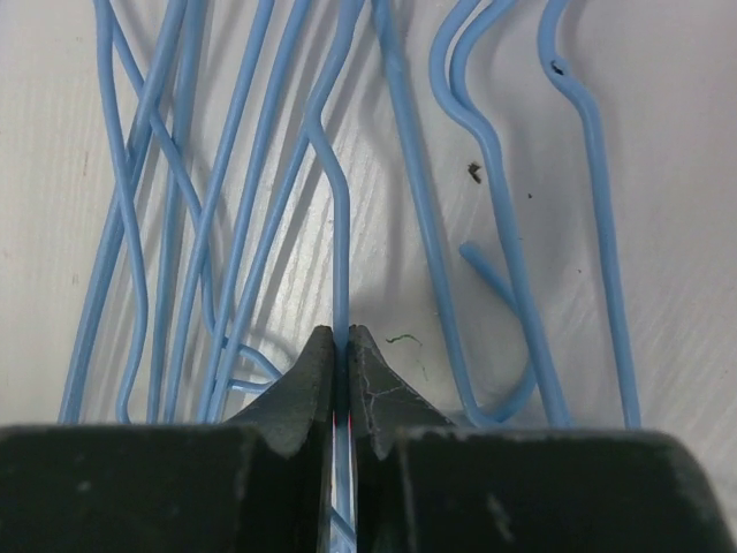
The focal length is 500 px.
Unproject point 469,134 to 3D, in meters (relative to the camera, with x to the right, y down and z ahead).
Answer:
(0.026, -0.037, 0.132)

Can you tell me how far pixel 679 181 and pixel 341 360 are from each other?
0.092 m

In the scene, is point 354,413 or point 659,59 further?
point 659,59

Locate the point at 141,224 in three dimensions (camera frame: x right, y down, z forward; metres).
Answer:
(-0.077, -0.018, 0.165)

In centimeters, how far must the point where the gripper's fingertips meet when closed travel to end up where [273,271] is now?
3.0

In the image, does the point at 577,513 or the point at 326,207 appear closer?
the point at 577,513

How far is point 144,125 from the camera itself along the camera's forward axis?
0.153 meters

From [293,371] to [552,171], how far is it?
8.2cm

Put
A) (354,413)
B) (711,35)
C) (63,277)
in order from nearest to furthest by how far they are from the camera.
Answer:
(354,413)
(711,35)
(63,277)

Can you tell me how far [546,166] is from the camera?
0.129m

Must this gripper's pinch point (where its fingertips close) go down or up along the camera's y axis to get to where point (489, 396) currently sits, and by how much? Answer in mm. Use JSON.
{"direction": "down", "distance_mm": 19}

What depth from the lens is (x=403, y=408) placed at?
0.085 meters

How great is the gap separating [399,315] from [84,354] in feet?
0.416

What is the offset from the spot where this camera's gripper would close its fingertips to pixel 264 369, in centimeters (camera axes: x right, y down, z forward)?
(-2.7, 1.4, 1.7)

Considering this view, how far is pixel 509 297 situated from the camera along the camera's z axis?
141mm

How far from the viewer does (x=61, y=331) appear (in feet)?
0.618

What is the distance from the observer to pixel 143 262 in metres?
0.169

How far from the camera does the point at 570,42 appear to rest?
121 millimetres

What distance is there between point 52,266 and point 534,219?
17.0 centimetres

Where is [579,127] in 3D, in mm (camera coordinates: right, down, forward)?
(52, -37, 125)

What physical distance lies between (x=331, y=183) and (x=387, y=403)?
0.075m

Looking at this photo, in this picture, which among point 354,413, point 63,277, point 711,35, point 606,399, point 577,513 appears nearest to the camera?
point 577,513

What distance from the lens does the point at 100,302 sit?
17.9 cm

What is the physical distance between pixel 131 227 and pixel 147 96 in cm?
4.3

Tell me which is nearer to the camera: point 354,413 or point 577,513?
point 577,513

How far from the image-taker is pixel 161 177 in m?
0.158

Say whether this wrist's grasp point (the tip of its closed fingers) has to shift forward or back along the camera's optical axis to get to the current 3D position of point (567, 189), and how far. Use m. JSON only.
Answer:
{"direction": "back", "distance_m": 0.020}
